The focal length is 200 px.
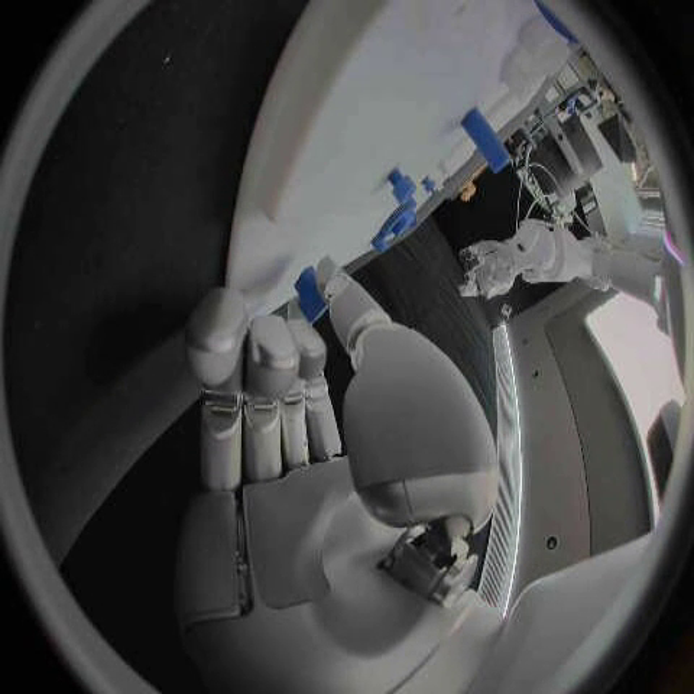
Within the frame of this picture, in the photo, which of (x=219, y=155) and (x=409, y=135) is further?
(x=409, y=135)

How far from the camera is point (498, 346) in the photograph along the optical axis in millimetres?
2055

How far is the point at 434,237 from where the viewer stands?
76.16 inches

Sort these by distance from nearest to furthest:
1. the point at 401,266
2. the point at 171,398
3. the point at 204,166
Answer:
1. the point at 204,166
2. the point at 171,398
3. the point at 401,266

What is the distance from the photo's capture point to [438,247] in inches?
74.70

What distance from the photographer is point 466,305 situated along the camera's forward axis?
5.947ft

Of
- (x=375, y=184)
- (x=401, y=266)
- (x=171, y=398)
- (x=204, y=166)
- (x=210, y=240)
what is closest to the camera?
(x=204, y=166)

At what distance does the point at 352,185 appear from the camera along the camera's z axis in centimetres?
7.8

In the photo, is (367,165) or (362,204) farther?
(362,204)

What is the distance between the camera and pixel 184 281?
0.225ft

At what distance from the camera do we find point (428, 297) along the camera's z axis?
1311 mm

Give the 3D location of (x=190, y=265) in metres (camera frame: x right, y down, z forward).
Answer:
(-0.064, -0.028, 0.065)

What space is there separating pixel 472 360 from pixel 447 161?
164.9 cm

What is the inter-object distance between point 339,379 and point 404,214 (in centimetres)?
53.2

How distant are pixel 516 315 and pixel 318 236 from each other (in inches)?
124.56

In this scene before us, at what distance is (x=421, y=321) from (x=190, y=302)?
47.27 inches

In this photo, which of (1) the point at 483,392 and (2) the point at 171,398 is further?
(1) the point at 483,392

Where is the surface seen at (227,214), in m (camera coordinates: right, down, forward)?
(-0.046, -0.042, 0.064)

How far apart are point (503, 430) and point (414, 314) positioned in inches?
52.34

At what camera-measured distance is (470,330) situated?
1.658m

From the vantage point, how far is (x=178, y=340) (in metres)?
0.093

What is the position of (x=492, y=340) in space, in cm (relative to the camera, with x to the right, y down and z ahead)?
(198.6, -6.6, 212.0)

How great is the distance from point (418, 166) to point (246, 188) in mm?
133
